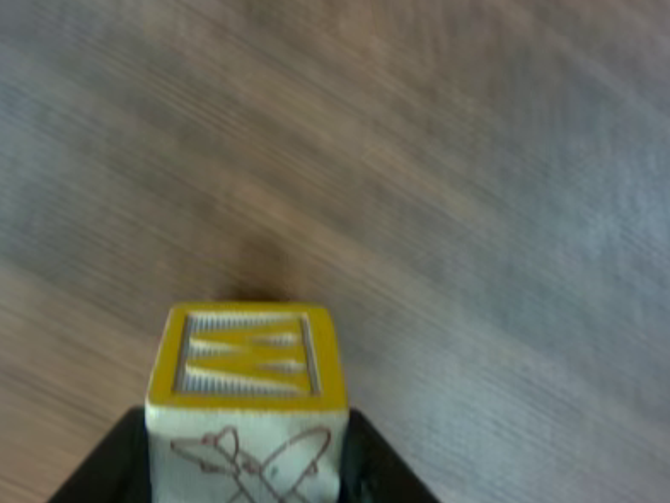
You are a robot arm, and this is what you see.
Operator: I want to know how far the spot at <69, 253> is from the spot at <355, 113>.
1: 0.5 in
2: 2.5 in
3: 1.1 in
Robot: 2
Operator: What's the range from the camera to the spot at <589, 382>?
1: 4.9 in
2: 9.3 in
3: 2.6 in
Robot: 1
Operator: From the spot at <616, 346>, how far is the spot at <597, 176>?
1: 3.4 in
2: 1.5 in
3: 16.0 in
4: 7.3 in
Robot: 2
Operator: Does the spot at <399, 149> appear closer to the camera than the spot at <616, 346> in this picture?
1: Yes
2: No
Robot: 1
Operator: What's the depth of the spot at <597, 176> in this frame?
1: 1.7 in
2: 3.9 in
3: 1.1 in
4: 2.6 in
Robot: 2
